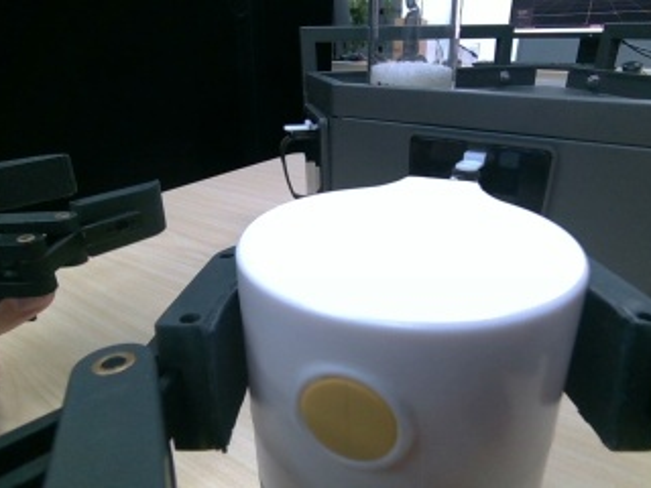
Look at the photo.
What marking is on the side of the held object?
It has a round yellow spot on its side.
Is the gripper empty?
No, it's holding a white rounded object.
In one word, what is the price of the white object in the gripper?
Unknown
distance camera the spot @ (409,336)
Roughly 5.9 cm from the viewpoint.
